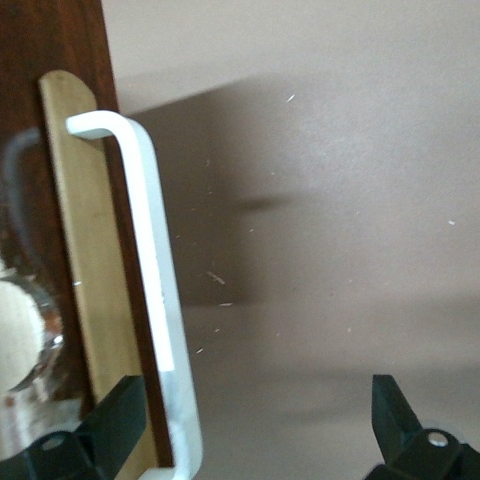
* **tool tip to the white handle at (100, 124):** 5.1in
